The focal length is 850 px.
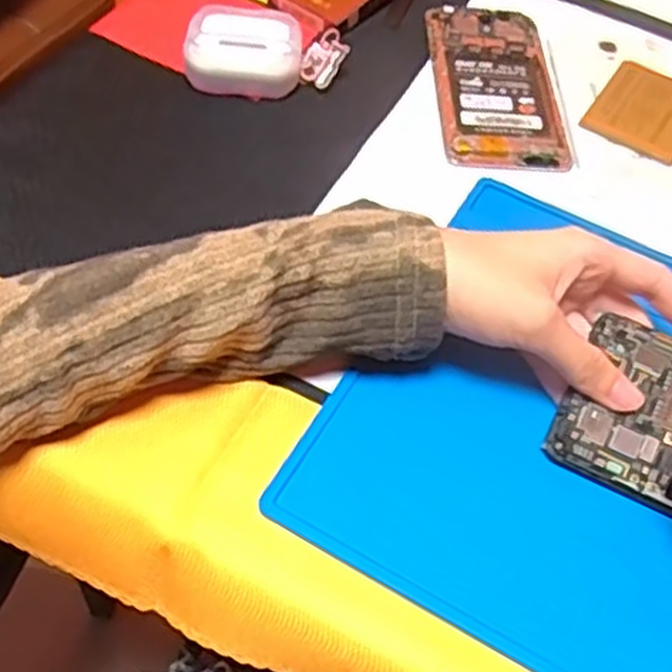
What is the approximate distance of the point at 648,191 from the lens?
46.5 centimetres

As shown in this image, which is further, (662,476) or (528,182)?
(528,182)

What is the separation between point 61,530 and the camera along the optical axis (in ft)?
1.118

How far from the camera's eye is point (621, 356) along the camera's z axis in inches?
14.48

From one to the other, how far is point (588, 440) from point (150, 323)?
184mm

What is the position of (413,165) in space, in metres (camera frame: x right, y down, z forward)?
(0.042, -0.092, 0.463)

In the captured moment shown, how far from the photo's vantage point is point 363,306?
342mm

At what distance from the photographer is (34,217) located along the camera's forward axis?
1.423 feet

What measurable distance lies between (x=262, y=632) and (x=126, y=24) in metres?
0.353

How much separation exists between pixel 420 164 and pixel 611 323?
14.6 centimetres

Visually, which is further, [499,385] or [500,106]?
[500,106]

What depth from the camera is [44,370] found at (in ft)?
1.018

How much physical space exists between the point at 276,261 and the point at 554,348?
11.7 centimetres

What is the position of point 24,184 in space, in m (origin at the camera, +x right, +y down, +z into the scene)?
(-0.163, -0.079, 0.439)

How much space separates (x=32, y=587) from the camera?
95.9 centimetres

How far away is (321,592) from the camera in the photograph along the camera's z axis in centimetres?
32.0

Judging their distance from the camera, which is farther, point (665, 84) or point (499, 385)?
point (665, 84)

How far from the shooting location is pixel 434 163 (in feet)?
1.527

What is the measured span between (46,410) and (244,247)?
0.099 meters

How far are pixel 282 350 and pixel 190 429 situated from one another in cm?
5.1

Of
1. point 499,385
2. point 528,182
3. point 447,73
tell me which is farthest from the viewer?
point 447,73

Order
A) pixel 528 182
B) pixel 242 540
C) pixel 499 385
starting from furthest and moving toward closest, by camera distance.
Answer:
pixel 528 182 → pixel 499 385 → pixel 242 540

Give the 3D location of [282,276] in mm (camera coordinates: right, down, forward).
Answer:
(-21, -23, 332)
